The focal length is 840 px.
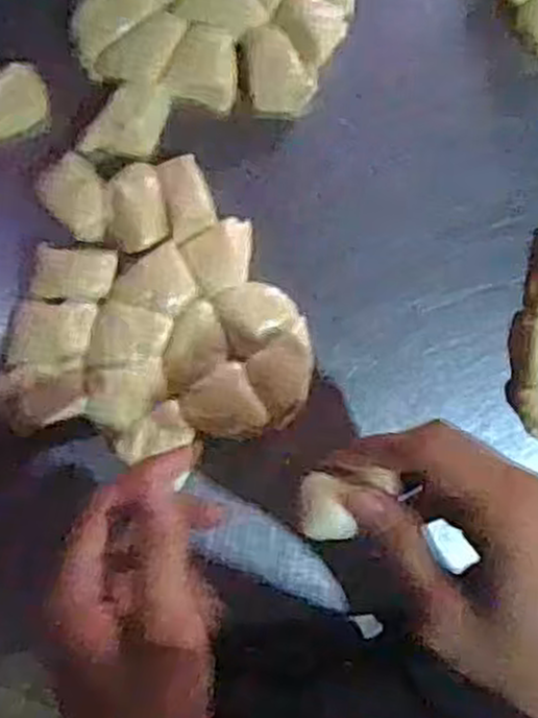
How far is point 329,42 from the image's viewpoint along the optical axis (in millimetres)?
468

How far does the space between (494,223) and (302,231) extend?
0.386 ft

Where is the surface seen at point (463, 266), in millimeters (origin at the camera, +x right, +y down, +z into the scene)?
(116, -55, 492)

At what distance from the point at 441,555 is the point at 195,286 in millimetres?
199

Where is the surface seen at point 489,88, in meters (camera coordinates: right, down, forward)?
(0.132, -0.163, 0.491)

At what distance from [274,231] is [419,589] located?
0.22 meters

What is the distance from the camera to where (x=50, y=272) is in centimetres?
44.7

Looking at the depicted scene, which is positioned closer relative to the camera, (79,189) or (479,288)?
(79,189)

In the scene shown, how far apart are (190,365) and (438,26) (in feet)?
0.82

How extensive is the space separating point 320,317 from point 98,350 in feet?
0.40

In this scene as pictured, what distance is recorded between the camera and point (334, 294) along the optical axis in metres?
0.48

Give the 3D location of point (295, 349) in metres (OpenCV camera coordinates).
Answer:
(0.015, -0.006, 0.458)

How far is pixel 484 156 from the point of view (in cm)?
48.9

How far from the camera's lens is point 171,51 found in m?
0.46

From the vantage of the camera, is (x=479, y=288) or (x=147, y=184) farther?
(x=479, y=288)

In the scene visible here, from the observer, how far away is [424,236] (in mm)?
489

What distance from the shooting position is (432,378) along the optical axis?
1.581 ft

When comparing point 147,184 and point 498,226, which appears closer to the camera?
point 147,184

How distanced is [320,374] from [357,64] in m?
0.18

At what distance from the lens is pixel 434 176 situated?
48.9 centimetres

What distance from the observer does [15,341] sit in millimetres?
453
